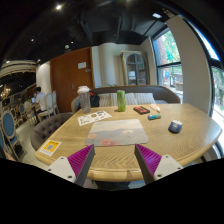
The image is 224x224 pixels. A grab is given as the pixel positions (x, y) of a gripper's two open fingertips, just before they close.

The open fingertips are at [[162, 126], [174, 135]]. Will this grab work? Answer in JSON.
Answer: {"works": false, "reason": "misses"}

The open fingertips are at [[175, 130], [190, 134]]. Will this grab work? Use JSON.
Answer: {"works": false, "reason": "finger_hits_object"}

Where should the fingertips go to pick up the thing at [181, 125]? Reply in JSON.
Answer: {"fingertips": [[167, 126], [182, 129]]}

